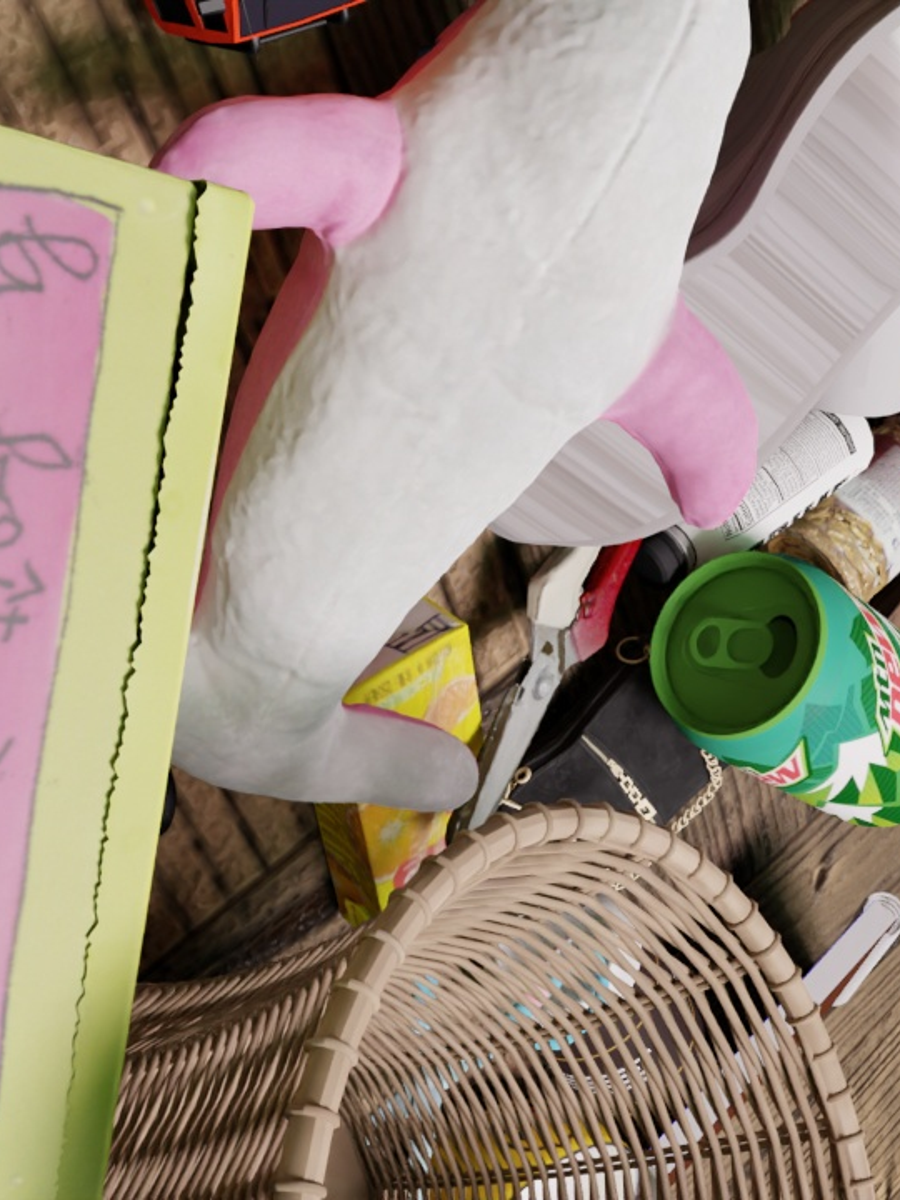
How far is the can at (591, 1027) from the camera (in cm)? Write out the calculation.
Edge pixels: (480, 1056), (733, 1055)
True size ~ 11.5 cm
Apparent size = sqrt((733 - 480)**2 + (1056 - 1055)**2) = 253 px
Focal length ~ 1530 px
Distance from the camera = focal length * true size / apparent size = 1530 * 11.5 / 253 = 69.5 cm
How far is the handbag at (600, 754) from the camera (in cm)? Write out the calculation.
Edge pixels: (515, 772), (724, 772)
True size ~ 8.7 cm
Apparent size = 724 - 515 = 209 px
Distance from the camera = focal length * true size / apparent size = 1530 * 8.7 / 209 = 63.7 cm
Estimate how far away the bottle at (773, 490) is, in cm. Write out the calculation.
Edge pixels: (649, 584), (865, 418)
True size ~ 11.1 cm
Apparent size = sqrt((865 - 649)**2 + (584 - 418)**2) = 272 px
Distance from the camera = focal length * true size / apparent size = 1530 * 11.1 / 272 = 62.4 cm
